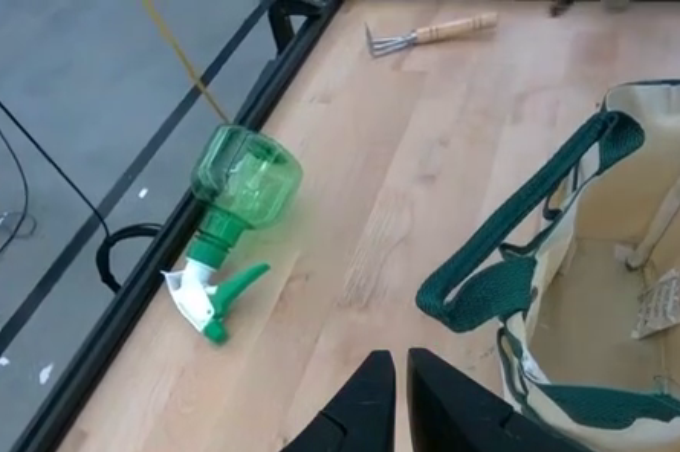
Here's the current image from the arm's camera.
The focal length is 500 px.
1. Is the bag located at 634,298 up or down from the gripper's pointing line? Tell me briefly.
You'd move down.
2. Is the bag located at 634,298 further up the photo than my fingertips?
Yes.
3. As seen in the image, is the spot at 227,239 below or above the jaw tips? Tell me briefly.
The spot at 227,239 appears above the jaw tips in the image.
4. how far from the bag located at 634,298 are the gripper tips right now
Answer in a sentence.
Right now, the bag located at 634,298 is 31.3 cm from the gripper tips.
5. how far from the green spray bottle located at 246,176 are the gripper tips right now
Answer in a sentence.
Right now, the green spray bottle located at 246,176 is 33.1 cm from the gripper tips.
